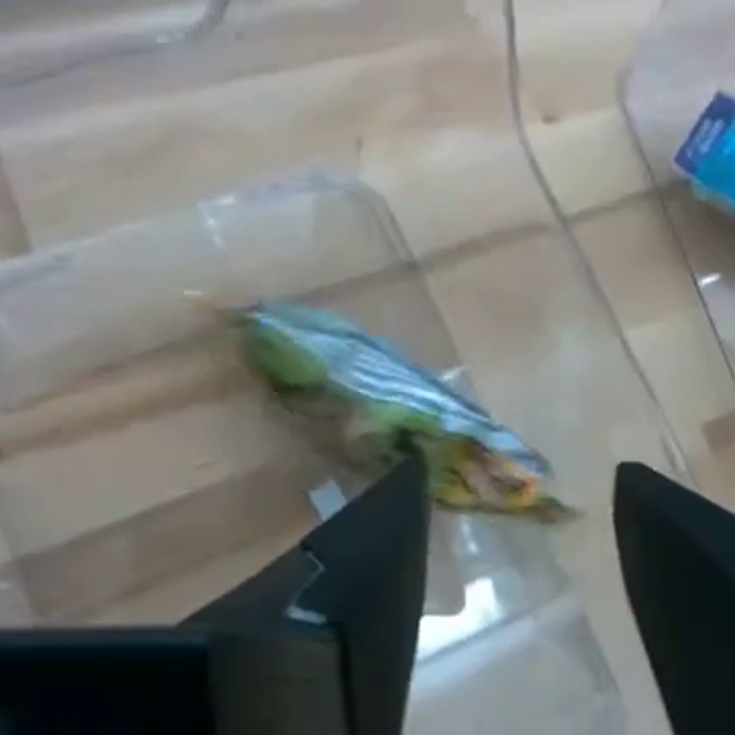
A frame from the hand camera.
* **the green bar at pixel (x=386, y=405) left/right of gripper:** Left
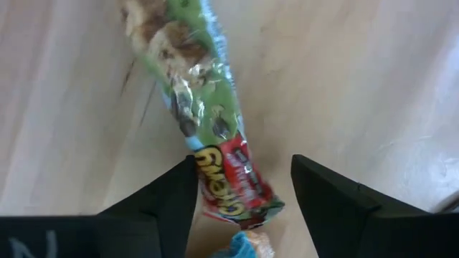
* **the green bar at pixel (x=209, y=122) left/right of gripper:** Left
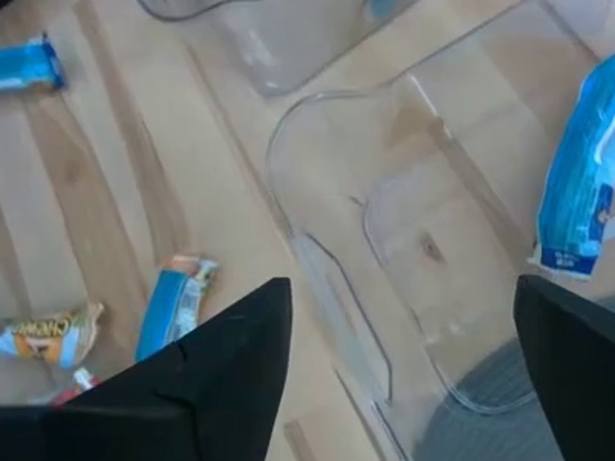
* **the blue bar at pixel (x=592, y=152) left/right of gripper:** Right
